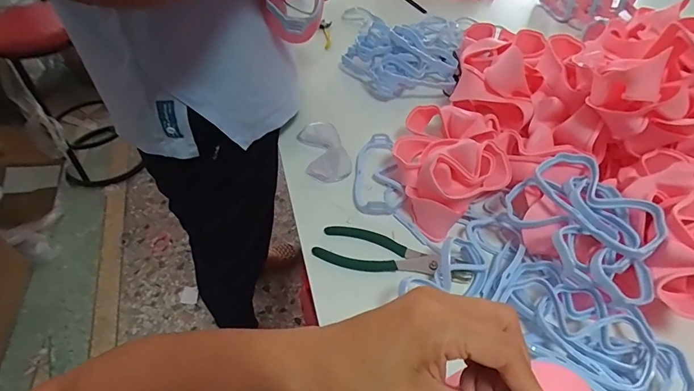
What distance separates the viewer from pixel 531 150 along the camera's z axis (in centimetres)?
57.4

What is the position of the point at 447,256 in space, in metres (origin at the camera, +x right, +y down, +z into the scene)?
(0.120, 0.072, 0.477)

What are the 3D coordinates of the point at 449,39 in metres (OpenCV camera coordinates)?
(0.242, -0.367, 0.942)

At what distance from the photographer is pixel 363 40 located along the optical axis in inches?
31.80

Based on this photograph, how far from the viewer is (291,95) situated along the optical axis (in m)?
0.661

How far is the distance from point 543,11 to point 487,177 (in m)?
0.713

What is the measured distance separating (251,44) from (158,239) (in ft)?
3.857

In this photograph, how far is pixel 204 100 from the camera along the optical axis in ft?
1.758

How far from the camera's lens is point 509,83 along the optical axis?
0.625 metres

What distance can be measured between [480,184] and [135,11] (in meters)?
0.488

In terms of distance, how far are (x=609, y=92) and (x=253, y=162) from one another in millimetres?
511

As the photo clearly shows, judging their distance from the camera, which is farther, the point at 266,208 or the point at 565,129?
the point at 266,208

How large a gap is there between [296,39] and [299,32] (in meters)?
0.026

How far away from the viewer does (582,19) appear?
3.205ft

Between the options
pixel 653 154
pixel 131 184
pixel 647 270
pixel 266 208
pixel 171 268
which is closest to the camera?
pixel 647 270

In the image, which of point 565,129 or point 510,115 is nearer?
point 565,129

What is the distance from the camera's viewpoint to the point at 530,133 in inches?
23.81

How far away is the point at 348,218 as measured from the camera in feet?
1.919

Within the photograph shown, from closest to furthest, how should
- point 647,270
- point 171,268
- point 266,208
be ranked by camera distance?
1. point 647,270
2. point 266,208
3. point 171,268

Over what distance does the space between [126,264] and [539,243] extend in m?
1.387

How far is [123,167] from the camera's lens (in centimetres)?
177.5

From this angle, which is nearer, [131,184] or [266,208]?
[266,208]

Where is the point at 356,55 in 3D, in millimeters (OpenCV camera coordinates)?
(19, -289, 829)
